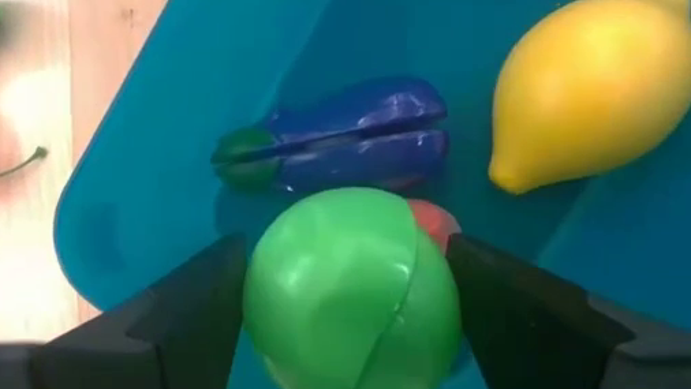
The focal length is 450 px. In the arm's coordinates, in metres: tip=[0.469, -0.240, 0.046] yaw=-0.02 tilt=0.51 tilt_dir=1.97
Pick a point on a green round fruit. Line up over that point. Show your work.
Green round fruit: pixel (348, 298)
Spot straight below the gripper: (340, 259)
Gap right in the picture ≈ 0.005 m
Gap up in the picture ≈ -0.005 m
Picture right, in the arm's axes = (cos(yaw), sin(yaw)) = (cos(-0.02), sin(-0.02)) = (1.000, -0.020)
Picture up, in the arm's axes = (-sin(yaw), cos(yaw)) = (0.020, 1.000)
Move = gap right × picture right + gap up × picture up = 0.005 × (1.000, -0.020) + (-0.005) × (0.020, 1.000) = (0.005, -0.005) m
New position = tip + move = (0.469, -0.240) + (0.005, -0.005) = (0.474, -0.245) m
Distance to move = √(0.005² + (-0.005)²) = 0.007 m
Lined up before moving (within 0.02 m)? 0.007 < 0.02, so yes
